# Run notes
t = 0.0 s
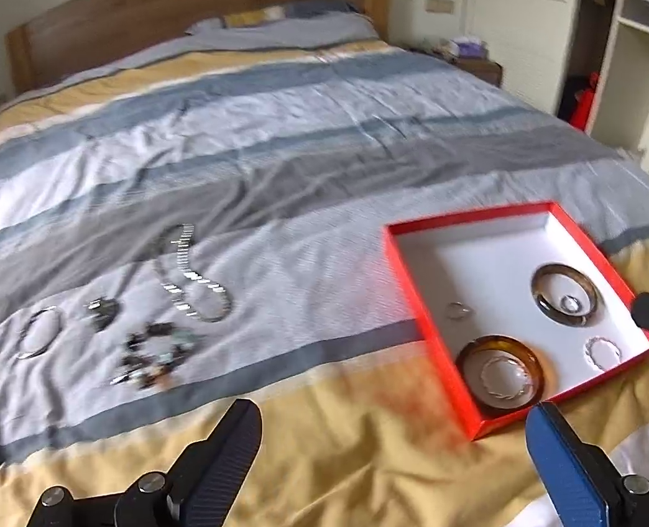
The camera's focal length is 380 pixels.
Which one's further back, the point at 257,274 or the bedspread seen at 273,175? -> the bedspread seen at 273,175
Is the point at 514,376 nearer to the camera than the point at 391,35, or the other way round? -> the point at 514,376
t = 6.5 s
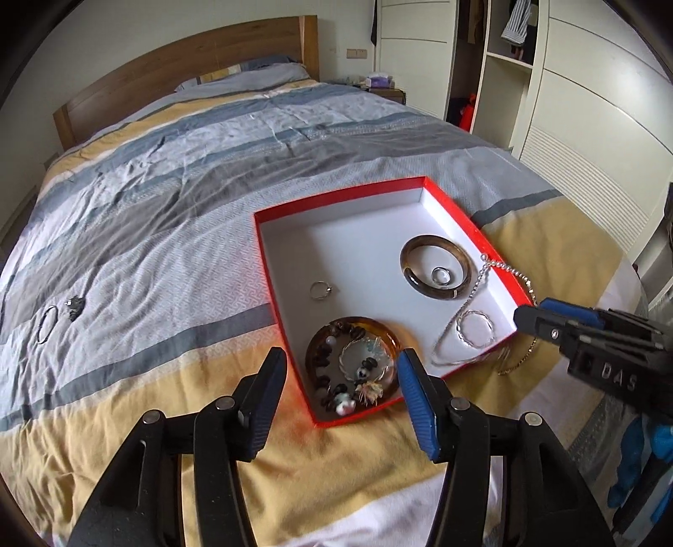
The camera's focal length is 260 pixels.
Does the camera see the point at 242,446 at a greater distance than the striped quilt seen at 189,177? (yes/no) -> no
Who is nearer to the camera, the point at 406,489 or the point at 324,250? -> the point at 406,489
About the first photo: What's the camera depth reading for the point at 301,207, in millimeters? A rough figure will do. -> 459 mm
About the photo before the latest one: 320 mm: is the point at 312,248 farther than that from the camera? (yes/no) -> yes
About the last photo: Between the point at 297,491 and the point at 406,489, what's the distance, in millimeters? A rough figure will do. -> 70 mm
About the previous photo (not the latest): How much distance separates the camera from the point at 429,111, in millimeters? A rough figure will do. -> 723 mm
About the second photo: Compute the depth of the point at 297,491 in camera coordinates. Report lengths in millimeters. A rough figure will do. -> 129 mm
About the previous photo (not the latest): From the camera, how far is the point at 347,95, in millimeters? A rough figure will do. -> 815 mm
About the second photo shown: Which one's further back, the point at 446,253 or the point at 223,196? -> the point at 223,196
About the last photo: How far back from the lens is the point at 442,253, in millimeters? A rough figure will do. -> 262 mm
